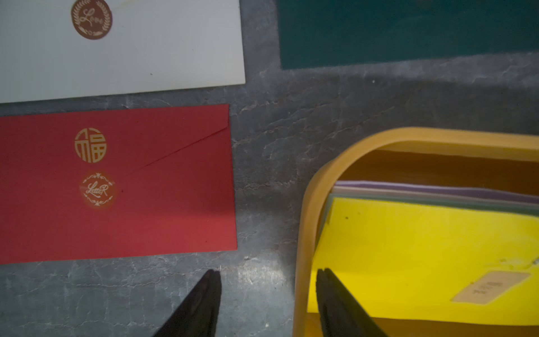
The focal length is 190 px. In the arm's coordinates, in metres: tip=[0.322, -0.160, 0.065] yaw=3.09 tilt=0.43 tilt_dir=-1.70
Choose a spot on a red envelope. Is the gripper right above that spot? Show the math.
Red envelope: at (116, 186)
Going straight down, the gripper lands at: (265, 232)
Offset right in the picture: about -0.118 m
Offset up in the picture: about 0.036 m
Picture right, in the arm's axes = (cos(yaw), sin(yaw)) = (cos(3.09), sin(3.09)) = (-0.999, 0.052)
Picture up, in the arm's axes = (-sin(yaw), cos(yaw)) = (-0.052, -0.999)
Move = offset right * picture right + offset up * picture up = -0.118 * (-0.999, 0.052) + 0.036 * (-0.052, -0.999) = (0.116, -0.042) m
Target = tip + move = (0.322, -0.160) + (0.116, -0.042) = (0.438, -0.202) m
Length of the move = sqrt(0.116^2 + (-0.042)^2) = 0.123 m
Lined up (within 0.02 m)? 0.123 >= 0.02, so no
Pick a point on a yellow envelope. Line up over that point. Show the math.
Yellow envelope: at (423, 257)
Going straight down, the gripper lands at: (265, 232)
Offset right in the picture: about 0.088 m
Offset up in the picture: about 0.004 m
Picture right, in the arm's axes = (cos(yaw), sin(yaw)) = (cos(3.09), sin(3.09)) = (-0.999, 0.052)
Picture up, in the arm's axes = (-sin(yaw), cos(yaw)) = (-0.052, -0.999)
Move = offset right * picture right + offset up * picture up = 0.088 * (-0.999, 0.052) + 0.004 * (-0.052, -0.999) = (-0.088, 0.001) m
Target = tip + move = (0.322, -0.160) + (-0.088, 0.001) = (0.234, -0.159) m
Length of the move = sqrt((-0.088)^2 + 0.001^2) = 0.088 m
Lined up before the move (within 0.02 m)? 0.088 >= 0.02, so no
